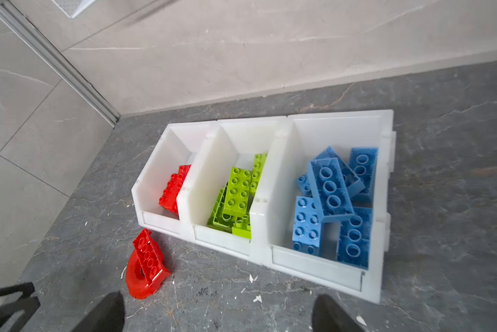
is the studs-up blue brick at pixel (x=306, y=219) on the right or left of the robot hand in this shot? right
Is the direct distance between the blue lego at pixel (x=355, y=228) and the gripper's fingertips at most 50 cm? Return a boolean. true
